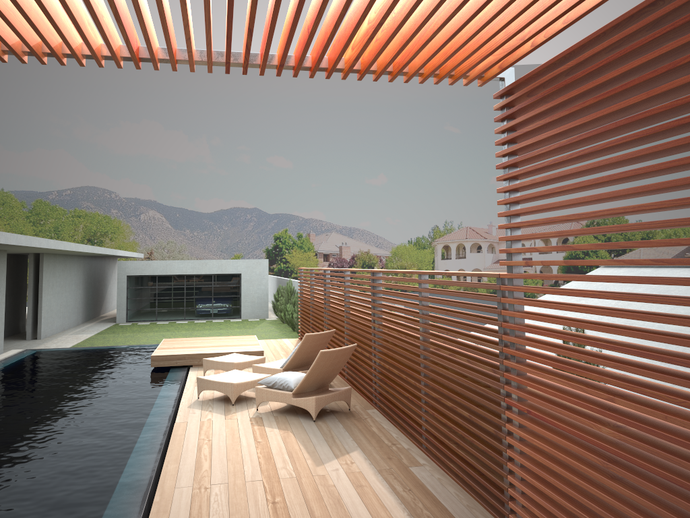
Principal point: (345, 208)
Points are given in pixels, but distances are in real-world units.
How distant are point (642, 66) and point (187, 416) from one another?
6386 millimetres

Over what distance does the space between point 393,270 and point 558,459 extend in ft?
11.0

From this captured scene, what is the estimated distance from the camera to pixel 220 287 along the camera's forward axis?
1099 inches

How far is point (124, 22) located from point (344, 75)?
1.44m

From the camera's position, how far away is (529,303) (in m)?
3.78

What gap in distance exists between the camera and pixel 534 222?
374cm

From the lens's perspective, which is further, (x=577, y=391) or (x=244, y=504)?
(x=244, y=504)

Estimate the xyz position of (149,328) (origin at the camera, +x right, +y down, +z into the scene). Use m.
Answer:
(-7.90, 4.83, 24.03)

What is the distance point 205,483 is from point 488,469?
2.35 meters

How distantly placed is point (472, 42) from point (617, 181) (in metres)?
1.18

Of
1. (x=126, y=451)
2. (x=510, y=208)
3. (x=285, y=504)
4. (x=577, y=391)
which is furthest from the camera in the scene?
(x=126, y=451)

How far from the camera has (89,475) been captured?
526cm

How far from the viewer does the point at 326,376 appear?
24.1 feet

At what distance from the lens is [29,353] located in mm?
12932

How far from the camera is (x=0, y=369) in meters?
10.8

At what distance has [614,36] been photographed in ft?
9.79

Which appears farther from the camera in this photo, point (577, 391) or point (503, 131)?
point (503, 131)

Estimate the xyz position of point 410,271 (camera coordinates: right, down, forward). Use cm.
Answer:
(67, 65, 616)

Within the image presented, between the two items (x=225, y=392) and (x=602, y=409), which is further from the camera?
(x=225, y=392)

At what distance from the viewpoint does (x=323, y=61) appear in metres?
3.95

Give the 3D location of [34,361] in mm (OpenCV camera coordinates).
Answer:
(-6111, 3002, 11702)

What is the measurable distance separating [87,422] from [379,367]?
11.6 ft

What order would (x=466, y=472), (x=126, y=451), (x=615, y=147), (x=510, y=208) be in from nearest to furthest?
1. (x=615, y=147)
2. (x=510, y=208)
3. (x=466, y=472)
4. (x=126, y=451)
